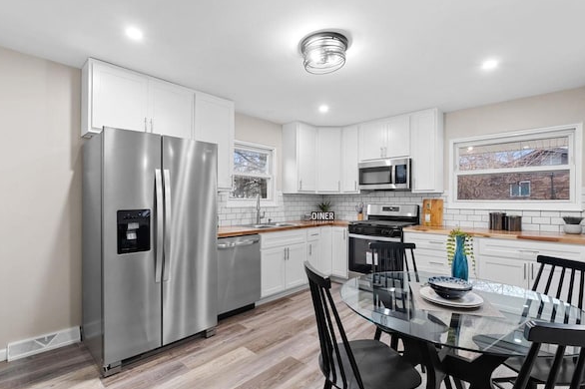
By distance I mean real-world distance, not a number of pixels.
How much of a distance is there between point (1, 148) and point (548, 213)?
5228 millimetres

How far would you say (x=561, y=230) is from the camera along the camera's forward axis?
329cm

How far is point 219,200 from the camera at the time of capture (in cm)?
394

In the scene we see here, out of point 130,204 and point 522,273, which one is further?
point 522,273

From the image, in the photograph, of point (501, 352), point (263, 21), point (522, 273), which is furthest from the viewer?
point (522, 273)

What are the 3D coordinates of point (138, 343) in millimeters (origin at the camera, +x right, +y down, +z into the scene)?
(-1185, 1145, 2349)

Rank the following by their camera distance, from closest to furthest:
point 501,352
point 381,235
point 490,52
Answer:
1. point 501,352
2. point 490,52
3. point 381,235

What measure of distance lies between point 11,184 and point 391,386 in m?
3.02

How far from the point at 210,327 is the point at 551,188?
3918 mm

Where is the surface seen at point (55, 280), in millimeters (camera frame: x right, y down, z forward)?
(-2036, 740, 2622)

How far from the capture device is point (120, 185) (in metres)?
2.28

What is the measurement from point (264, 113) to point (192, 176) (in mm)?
1856

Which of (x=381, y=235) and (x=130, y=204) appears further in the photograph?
(x=381, y=235)

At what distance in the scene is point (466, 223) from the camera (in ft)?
12.8

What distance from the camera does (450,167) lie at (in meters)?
4.06

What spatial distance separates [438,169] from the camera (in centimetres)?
396

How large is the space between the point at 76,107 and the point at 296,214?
3232 millimetres

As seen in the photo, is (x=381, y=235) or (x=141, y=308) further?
(x=381, y=235)

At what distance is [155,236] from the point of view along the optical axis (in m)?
2.44

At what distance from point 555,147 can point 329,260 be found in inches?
119

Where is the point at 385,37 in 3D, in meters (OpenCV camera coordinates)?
(0.67, -1.14, 2.21)

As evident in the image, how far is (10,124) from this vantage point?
2422 mm

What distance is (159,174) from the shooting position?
2.45 m
